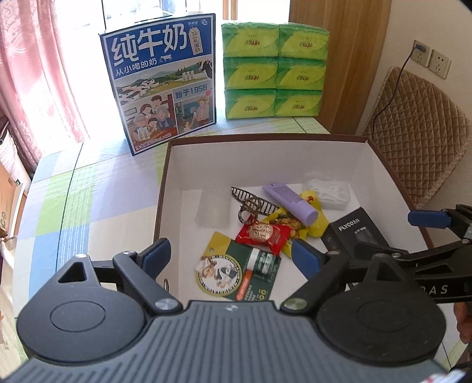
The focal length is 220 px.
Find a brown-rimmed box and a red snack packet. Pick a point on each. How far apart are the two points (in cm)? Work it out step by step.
Brown-rimmed box: pixel (246, 161), depth: about 35.4 cm
Red snack packet: pixel (258, 233), depth: about 31.5 cm
Difference across the image: about 11.0 cm
Depth difference = 35.4 - 31.5 = 3.9 cm
Straight-line distance = sqrt(difference across the image^2 + depth difference^2) = sqrt(11.0^2 + 3.9^2) = 11.7 cm
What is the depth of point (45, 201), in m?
0.36
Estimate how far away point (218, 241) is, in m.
0.32
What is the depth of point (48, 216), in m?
0.34
